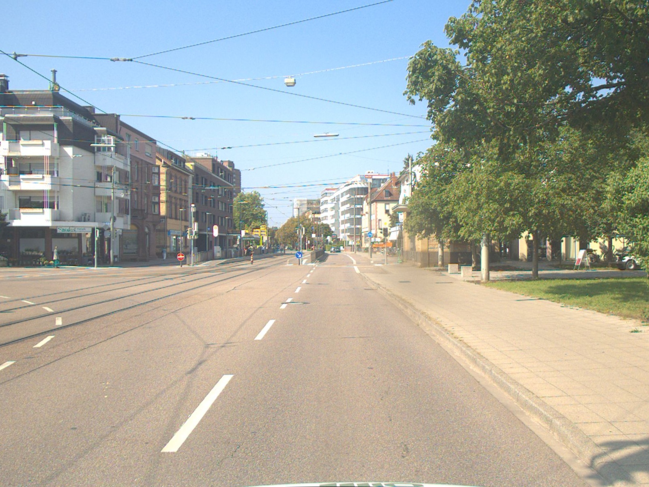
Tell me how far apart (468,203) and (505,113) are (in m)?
10.6

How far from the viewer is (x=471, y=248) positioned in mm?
45511

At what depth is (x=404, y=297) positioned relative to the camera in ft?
61.6

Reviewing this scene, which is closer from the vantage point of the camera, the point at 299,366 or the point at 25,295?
the point at 299,366

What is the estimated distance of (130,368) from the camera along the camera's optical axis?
8665 millimetres

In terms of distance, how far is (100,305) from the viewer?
61.0 ft

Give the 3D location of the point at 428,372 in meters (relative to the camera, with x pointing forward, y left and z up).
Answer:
(8.05, -1.27, -1.51)

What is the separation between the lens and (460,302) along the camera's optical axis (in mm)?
16498

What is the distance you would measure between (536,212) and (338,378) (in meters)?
20.5

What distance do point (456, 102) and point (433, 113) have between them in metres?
2.37

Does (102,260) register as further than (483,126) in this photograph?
Yes

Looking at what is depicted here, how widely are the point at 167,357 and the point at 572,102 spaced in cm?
1239

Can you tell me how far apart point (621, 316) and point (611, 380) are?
526 cm

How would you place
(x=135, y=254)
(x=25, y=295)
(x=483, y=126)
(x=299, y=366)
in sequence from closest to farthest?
(x=299, y=366)
(x=483, y=126)
(x=25, y=295)
(x=135, y=254)

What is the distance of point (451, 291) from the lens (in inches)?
797

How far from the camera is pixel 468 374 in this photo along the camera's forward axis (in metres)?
8.05

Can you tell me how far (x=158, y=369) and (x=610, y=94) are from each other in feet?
41.0

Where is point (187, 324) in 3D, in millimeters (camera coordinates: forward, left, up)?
(13318, 2773, -1556)

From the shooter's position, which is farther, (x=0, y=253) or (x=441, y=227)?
(x=0, y=253)

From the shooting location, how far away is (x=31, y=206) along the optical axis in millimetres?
58027

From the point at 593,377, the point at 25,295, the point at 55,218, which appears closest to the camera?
the point at 593,377

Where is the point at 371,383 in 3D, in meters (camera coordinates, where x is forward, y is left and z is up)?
(7.38, -0.53, -1.51)

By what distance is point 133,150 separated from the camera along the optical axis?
7488cm
